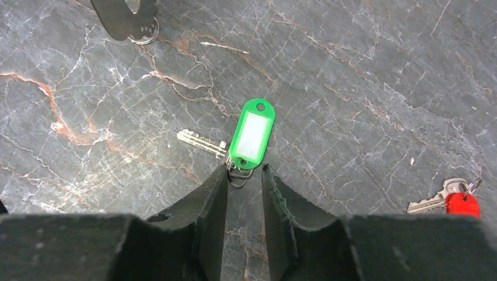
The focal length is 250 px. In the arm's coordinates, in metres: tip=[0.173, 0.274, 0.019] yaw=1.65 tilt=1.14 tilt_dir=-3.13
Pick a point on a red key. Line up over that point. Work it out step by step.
Red key: pixel (459, 206)
Spot straight below the gripper: (242, 171)
Gap right in the image ~ 0.150 m
Gap up in the image ~ -0.022 m
Image right, in the arm's axes = (cos(yaw), sin(yaw)) = (cos(1.65), sin(1.65)) = (-0.079, 0.997)
Image up, in the arm's axes = (-sin(yaw), cos(yaw)) = (-0.997, -0.079)
Move = gap right * image right + gap up * image up = 0.150 * (-0.079, 0.997) + (-0.022) * (-0.997, -0.079) = (0.010, 0.151) m
Target = tip + move = (0.173, 0.274) + (0.010, 0.151) = (0.183, 0.425) m
Length of the move = sqrt(0.010**2 + 0.151**2) = 0.151 m
Lined up before moving (within 0.02 m)? 0.151 >= 0.02, so no
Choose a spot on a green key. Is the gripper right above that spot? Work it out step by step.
Green key: pixel (252, 132)
Spot straight below the gripper: (242, 171)
Gap right in the image ~ 0.006 m
Gap up in the image ~ 0.025 m
Image right, in the arm's axes = (cos(yaw), sin(yaw)) = (cos(1.65), sin(1.65)) = (-0.079, 0.997)
Image up, in the arm's axes = (-sin(yaw), cos(yaw)) = (-0.997, -0.079)
Move = gap right * image right + gap up * image up = 0.006 * (-0.079, 0.997) + 0.025 * (-0.997, -0.079) = (-0.025, 0.004) m
Target = tip + move = (0.173, 0.274) + (-0.025, 0.004) = (0.148, 0.278) m
Length of the move = sqrt((-0.025)**2 + 0.004**2) = 0.025 m
Lined up (within 0.02 m)? 0.025 >= 0.02, so no
